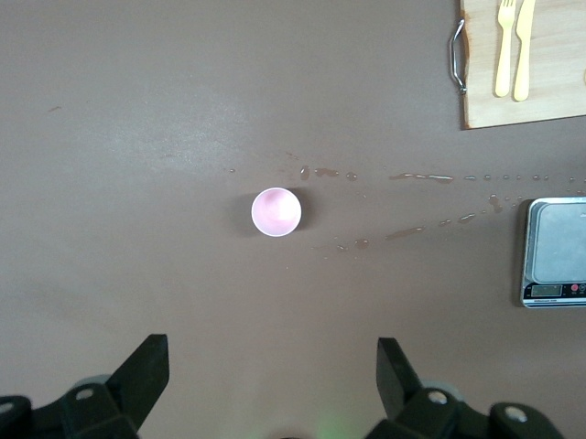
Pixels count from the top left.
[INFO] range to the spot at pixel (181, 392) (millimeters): 694
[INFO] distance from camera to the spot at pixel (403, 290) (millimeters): 659
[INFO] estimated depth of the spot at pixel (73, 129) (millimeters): 603
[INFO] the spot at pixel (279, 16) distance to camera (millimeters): 573
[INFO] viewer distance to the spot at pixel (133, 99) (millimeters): 595
